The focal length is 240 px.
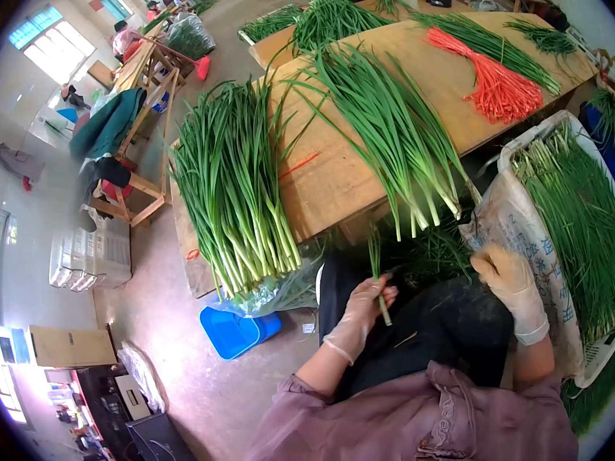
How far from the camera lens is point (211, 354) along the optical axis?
3.331 feet

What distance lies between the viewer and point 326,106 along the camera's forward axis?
0.43m

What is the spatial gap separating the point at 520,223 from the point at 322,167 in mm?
431

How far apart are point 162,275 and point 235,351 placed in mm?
735

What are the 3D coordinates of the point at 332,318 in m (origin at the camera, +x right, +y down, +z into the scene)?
(0.054, 0.198, 0.503)

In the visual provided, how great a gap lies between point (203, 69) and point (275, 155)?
1.92 metres

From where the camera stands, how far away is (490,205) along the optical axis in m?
0.45

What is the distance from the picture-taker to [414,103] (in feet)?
1.20

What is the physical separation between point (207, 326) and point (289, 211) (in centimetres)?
69.9

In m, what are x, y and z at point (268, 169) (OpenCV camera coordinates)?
(-0.069, -0.106, 0.399)

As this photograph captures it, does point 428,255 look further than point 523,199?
Yes

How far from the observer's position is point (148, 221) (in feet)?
4.49

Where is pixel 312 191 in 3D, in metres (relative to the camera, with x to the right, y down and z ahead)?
(0.009, -0.066, 0.400)

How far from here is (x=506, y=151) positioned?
0.35 metres

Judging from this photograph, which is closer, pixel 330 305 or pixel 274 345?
pixel 330 305

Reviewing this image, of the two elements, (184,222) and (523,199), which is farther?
(184,222)

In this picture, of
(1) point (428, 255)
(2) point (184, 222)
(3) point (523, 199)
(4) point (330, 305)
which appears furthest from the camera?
(1) point (428, 255)

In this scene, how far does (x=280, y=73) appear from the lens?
1.643 ft

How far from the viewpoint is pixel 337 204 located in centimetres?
38.1

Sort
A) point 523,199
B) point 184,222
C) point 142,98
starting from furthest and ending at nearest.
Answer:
point 142,98 > point 184,222 > point 523,199

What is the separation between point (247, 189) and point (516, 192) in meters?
0.51

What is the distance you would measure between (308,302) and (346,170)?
48.0cm

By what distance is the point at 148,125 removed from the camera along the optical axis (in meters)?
1.66
